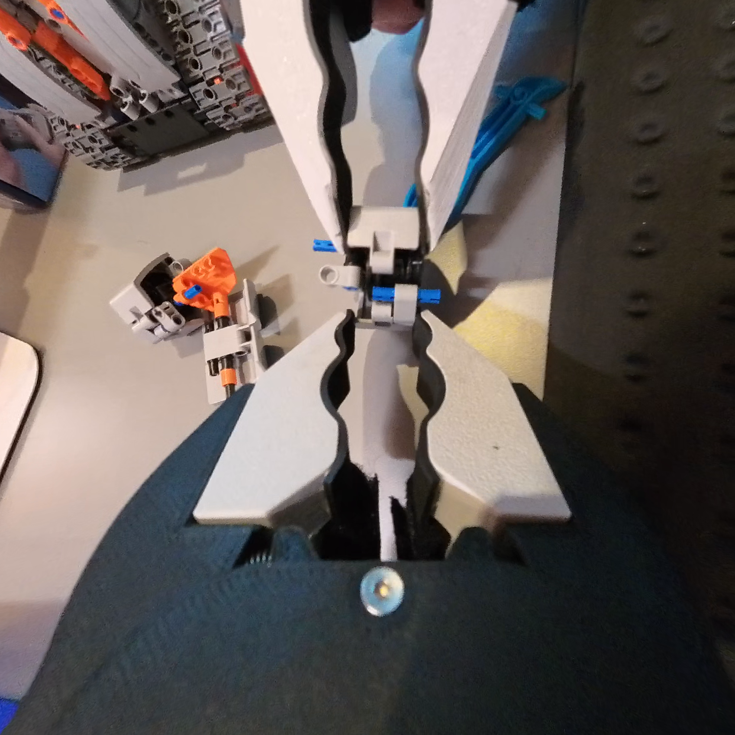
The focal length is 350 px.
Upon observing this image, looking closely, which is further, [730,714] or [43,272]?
[43,272]

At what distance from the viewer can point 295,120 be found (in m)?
0.100

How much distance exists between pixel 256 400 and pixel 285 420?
0.011 meters

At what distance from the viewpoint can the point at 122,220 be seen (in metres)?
0.265

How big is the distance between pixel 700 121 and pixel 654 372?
0.091 m

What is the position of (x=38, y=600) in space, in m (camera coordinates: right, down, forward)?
(-0.198, 0.139, 0.231)

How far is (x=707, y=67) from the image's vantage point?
11.3 cm

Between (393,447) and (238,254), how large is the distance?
15.0 cm

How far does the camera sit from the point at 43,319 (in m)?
0.281

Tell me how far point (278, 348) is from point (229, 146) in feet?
0.503

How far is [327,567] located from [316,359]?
0.060 meters

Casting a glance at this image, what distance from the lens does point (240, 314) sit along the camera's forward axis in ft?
0.667

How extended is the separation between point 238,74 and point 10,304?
10.84 inches

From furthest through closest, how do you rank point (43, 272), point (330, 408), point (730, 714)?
point (43, 272) → point (330, 408) → point (730, 714)

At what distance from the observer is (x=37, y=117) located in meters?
0.290

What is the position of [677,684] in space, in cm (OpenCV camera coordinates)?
(3.9, 4.0, 4.4)

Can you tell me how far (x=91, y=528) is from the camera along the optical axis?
0.224m

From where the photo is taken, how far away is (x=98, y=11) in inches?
6.13

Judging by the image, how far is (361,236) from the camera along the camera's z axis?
11.6 cm

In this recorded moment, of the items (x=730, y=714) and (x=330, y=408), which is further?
(x=330, y=408)

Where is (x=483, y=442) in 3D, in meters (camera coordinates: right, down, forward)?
(0.026, 0.016, 0.077)

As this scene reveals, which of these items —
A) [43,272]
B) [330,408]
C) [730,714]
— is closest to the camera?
[730,714]

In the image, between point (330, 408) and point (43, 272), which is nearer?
point (330, 408)
